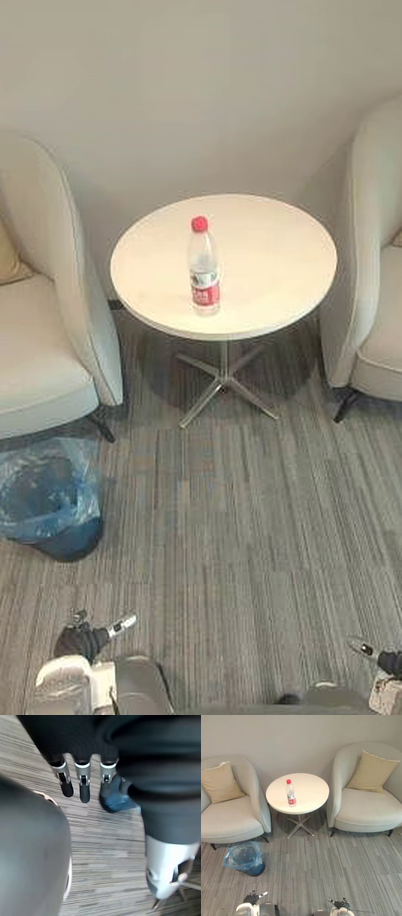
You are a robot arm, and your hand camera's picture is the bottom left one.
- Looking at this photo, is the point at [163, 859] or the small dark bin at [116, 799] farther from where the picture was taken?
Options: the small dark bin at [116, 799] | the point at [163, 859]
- the small dark bin at [116, 799]
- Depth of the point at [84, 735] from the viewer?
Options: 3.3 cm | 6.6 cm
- 6.6 cm
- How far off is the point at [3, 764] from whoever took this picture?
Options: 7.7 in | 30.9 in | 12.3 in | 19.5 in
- 19.5 in
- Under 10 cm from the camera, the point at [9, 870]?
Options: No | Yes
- Yes
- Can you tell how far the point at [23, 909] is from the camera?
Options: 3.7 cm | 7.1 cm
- 7.1 cm
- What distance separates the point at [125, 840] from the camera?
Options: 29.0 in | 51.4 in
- 29.0 in
